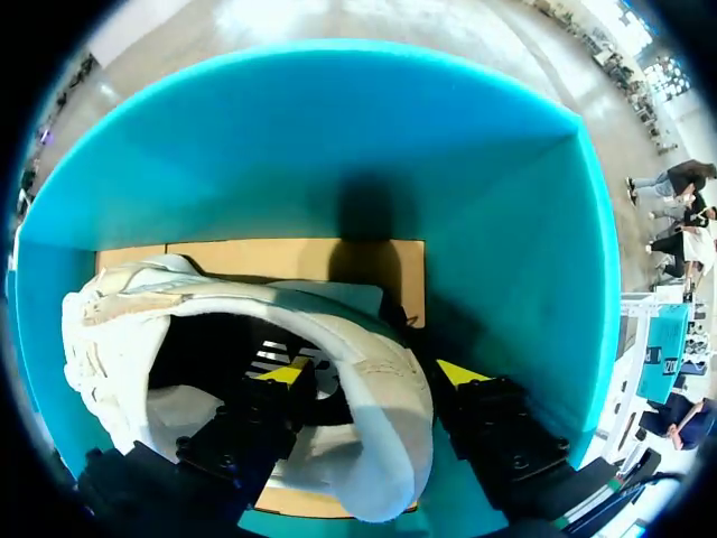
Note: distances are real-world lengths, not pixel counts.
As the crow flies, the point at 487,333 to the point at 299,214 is 10.4 cm.
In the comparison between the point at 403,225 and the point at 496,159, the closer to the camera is the point at 496,159.
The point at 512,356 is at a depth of 7.4 cm.
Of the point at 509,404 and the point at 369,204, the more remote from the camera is the point at 369,204.
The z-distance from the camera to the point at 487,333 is 9.2 cm.
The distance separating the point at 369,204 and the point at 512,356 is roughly 8.8 cm.
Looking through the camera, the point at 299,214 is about 11.0 cm away.
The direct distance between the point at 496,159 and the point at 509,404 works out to 8.0 cm.
